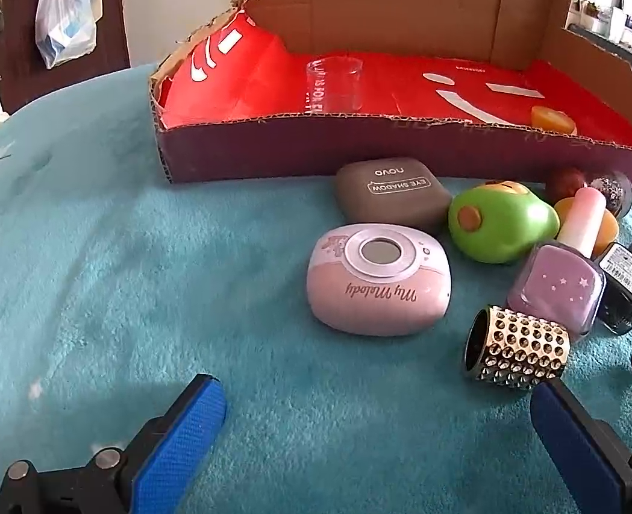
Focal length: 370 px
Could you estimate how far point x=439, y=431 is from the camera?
about 102 millimetres
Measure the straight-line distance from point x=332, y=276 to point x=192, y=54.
about 179 millimetres
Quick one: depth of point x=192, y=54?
about 203 millimetres
